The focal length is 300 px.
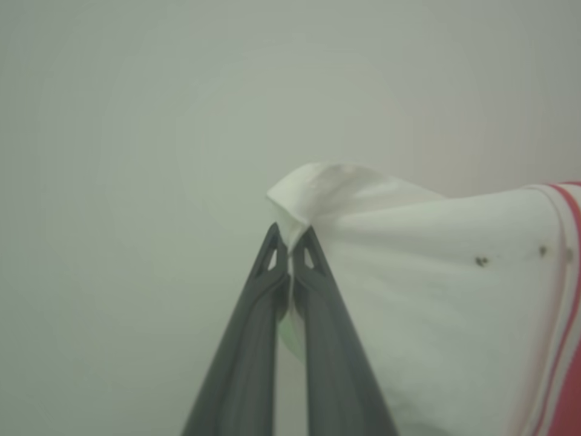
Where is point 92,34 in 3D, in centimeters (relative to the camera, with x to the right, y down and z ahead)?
(-21.6, -20.1, 31.9)

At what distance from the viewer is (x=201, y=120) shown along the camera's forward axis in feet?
1.143

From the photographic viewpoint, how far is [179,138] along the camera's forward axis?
0.350 meters

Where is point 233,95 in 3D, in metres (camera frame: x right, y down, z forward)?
(-0.067, -0.143, 0.345)

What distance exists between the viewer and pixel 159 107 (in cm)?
34.0

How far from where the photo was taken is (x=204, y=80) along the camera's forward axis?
33.9 centimetres

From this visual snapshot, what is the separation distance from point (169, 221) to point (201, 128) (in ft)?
0.431

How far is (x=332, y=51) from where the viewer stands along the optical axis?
1.150 feet

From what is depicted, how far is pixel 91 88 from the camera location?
330 mm

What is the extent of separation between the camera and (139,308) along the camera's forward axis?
40.7 cm

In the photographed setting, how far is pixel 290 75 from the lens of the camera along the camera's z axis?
34.9 centimetres

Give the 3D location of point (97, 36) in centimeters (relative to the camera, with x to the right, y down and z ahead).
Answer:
(-21.2, -19.9, 32.0)

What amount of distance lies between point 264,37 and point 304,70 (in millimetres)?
58

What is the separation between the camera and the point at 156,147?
0.350 metres
